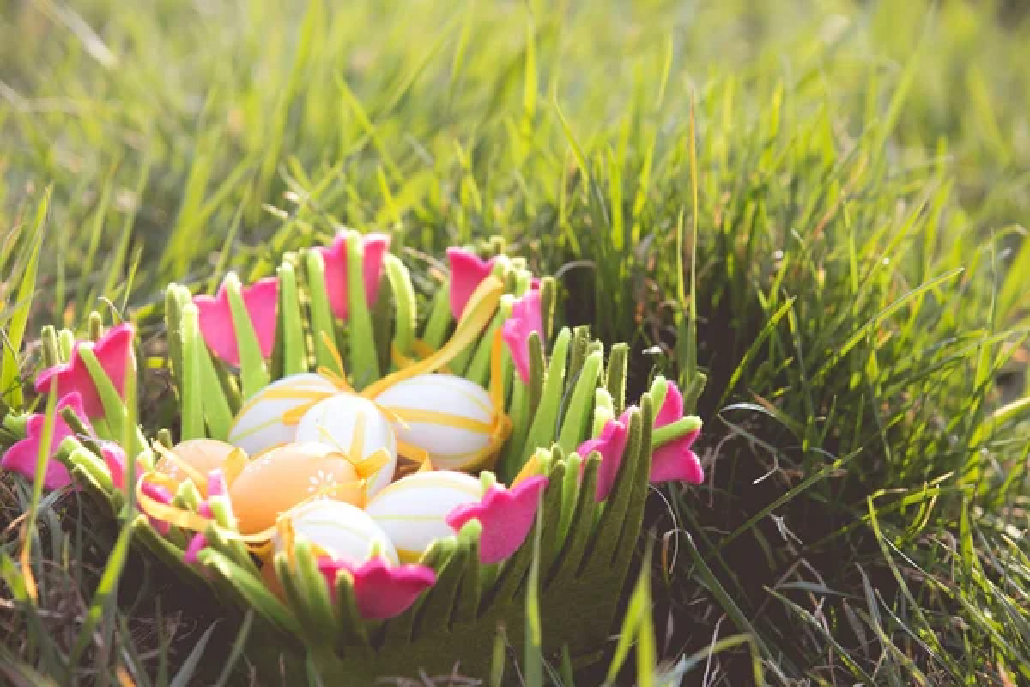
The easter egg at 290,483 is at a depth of 74 centimeters.
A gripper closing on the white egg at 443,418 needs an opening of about 4 centimeters.
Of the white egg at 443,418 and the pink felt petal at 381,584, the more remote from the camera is the white egg.
